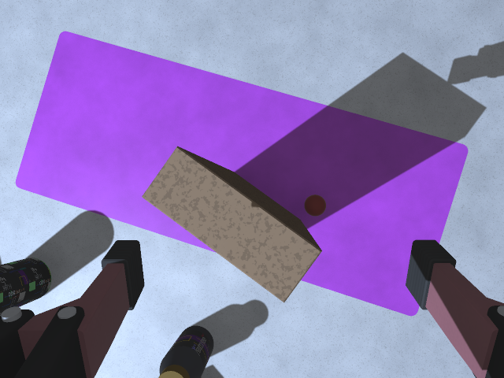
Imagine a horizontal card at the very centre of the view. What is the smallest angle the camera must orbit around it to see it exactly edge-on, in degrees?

85

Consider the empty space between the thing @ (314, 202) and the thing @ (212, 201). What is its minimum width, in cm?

1.1

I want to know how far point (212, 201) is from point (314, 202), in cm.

23.1

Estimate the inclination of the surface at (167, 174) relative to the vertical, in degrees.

90

